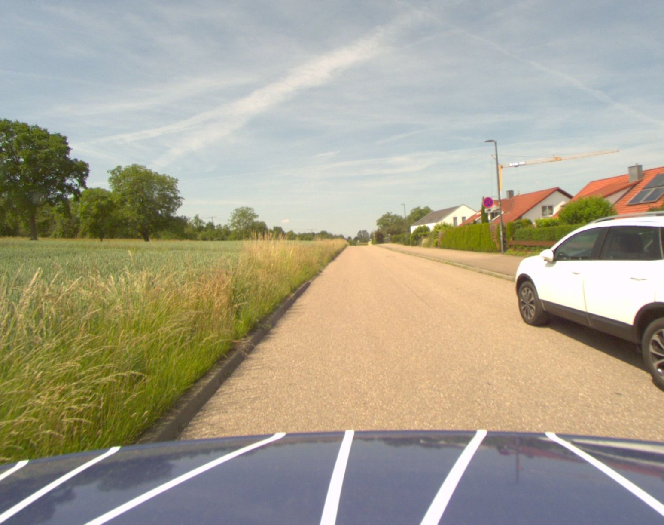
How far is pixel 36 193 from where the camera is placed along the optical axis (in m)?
63.1

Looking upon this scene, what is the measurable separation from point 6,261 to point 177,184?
231 feet

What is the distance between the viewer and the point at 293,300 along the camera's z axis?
959 cm

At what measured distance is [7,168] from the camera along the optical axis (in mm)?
62377

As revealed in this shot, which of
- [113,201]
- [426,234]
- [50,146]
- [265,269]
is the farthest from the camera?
[113,201]

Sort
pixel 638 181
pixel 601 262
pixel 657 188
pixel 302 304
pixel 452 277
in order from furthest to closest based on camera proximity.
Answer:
pixel 638 181 → pixel 657 188 → pixel 452 277 → pixel 302 304 → pixel 601 262

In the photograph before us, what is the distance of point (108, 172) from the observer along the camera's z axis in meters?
72.5

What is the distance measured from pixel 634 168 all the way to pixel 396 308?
34202 mm

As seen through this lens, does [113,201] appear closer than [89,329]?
No

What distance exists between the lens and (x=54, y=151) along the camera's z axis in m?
63.5

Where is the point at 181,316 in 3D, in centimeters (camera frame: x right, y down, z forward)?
(-185, 66, 505)

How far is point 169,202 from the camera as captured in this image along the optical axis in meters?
80.4

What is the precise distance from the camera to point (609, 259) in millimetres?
4238

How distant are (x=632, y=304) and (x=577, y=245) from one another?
1.41 metres

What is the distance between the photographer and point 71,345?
10.5ft

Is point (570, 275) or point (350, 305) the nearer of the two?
point (570, 275)

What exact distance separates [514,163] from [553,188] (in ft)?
119

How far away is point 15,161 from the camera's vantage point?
65066 millimetres

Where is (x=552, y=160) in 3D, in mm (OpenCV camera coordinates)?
(43565, -20067, 73501)

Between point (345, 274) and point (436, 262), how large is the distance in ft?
22.7

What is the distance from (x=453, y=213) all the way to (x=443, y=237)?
32717 mm

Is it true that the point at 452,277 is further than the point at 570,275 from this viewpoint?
Yes

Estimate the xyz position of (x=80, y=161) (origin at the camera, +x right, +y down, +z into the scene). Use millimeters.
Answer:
(-42599, -17459, 67910)
